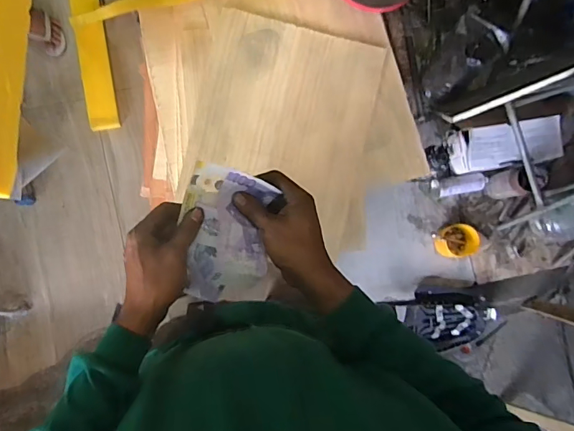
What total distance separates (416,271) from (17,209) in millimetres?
1482

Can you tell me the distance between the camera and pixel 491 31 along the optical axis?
61.19 inches

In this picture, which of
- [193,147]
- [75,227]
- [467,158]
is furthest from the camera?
[467,158]

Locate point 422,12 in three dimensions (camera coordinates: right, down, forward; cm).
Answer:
(50.3, -77.3, 176.0)

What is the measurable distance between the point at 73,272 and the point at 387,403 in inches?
56.28

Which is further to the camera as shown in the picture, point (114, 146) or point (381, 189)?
point (114, 146)

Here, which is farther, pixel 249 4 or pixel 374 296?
pixel 374 296

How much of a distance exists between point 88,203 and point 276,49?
0.860 meters

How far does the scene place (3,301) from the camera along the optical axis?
4.586 ft

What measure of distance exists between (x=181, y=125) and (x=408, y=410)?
0.997m

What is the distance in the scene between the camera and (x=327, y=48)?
3.977 ft

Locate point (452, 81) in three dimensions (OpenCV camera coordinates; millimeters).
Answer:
(549, -455, 1579)

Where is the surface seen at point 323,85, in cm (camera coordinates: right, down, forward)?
(9.1, -35.2, 120.6)

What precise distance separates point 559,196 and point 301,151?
0.945 metres

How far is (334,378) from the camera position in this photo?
37.1 cm

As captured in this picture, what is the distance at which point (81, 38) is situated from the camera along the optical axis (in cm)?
147.5

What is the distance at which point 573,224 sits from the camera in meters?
1.596

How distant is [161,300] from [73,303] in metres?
1.253

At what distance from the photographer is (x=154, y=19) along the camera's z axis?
1.182 m

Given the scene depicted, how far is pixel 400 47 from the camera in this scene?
1.714m

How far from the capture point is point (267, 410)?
1.041ft

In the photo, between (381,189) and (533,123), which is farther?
(533,123)

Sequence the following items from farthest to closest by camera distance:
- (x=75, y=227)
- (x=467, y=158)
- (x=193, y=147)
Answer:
(x=467, y=158) → (x=75, y=227) → (x=193, y=147)
